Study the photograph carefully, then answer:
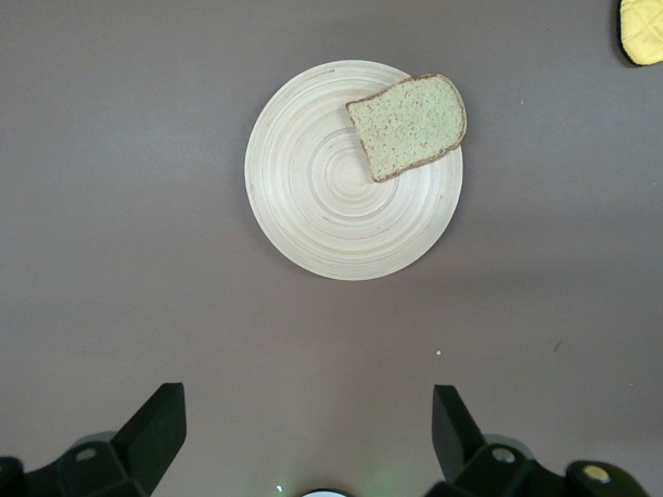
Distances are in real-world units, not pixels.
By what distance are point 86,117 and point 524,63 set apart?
64.1cm

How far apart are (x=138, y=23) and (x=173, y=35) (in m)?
0.051

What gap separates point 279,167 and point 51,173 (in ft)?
1.158

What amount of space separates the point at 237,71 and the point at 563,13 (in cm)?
46.3

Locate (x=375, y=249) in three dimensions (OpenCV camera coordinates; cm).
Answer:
(6.6, 0.1, 62.5)

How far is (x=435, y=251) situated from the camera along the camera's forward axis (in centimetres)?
64.5

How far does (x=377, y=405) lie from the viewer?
690mm

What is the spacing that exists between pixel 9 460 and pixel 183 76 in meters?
0.604

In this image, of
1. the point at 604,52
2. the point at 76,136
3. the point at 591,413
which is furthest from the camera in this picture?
the point at 591,413

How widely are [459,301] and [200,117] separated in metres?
0.481

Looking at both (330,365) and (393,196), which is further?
(330,365)

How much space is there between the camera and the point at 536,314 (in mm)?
652

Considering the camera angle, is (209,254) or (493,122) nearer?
(493,122)

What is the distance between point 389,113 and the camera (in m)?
0.564

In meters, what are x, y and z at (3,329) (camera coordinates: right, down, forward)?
(-0.538, 0.133, 0.689)

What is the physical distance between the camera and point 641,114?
593 millimetres

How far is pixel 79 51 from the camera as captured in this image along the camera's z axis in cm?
60.6

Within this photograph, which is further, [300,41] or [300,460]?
[300,460]

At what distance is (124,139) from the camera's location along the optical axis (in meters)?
0.627

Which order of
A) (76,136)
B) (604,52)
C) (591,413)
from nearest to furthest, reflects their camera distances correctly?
(604,52) < (76,136) < (591,413)

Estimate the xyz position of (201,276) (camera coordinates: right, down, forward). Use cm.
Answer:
(-20.4, 4.4, 66.2)

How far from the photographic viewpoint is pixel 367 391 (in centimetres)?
68.6

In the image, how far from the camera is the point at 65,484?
0.095 meters
